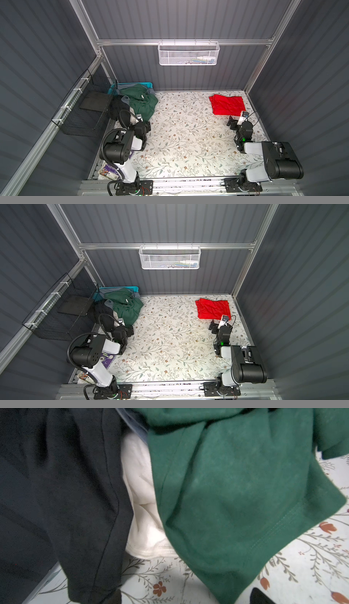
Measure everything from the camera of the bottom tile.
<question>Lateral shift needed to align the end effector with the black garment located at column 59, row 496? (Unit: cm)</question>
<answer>9.9 centimetres left</answer>
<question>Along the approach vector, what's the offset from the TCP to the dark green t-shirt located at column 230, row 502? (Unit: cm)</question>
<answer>~2.7 centimetres</answer>
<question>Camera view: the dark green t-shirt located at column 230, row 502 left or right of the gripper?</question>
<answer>Right</answer>
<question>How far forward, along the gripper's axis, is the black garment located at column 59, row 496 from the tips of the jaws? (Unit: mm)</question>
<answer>~41 millimetres</answer>
